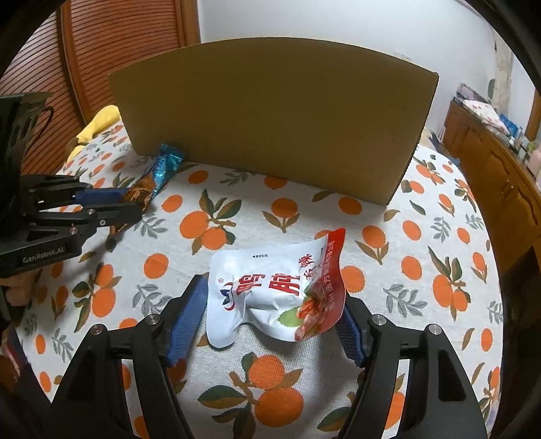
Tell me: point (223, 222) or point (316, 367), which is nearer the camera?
point (316, 367)
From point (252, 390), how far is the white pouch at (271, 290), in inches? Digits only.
2.3
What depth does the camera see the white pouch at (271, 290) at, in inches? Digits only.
3.9
